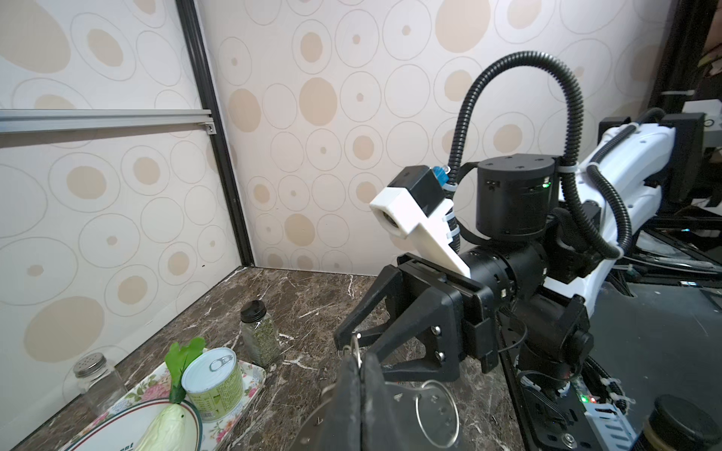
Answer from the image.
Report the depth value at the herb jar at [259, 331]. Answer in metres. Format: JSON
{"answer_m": 0.439}
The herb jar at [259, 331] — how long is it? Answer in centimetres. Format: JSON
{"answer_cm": 11.3}
